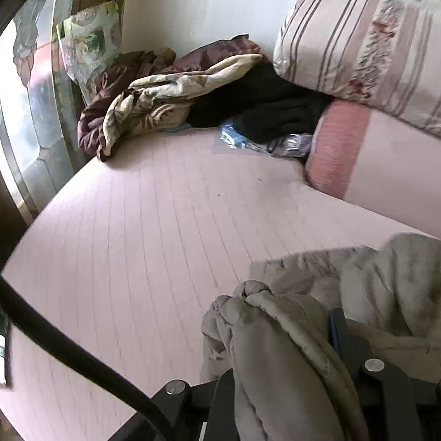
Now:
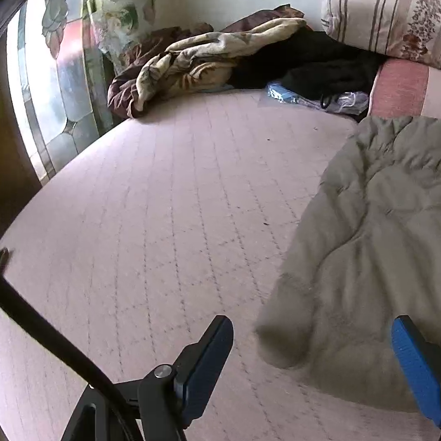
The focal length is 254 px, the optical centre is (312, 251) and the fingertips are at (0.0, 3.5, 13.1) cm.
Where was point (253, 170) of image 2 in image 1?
[206, 229]
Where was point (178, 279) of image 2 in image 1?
[158, 329]
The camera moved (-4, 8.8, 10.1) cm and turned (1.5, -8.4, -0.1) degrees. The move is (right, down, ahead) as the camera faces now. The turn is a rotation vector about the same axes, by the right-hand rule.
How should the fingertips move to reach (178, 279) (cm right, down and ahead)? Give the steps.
Match in image 1: (158, 329)
Lens distortion: too large to triangulate
Depth by eye ≈ 21.5 cm
Right of the camera ≈ -12.7 cm
Down from the camera ≈ 2.6 cm
Offset = (right, down, depth) − fingertips = (-12.7, 2.6, 21.5) − (0.0, 3.5, 13.1) = (-12.7, -0.9, 8.4) cm
Between the fingers? no
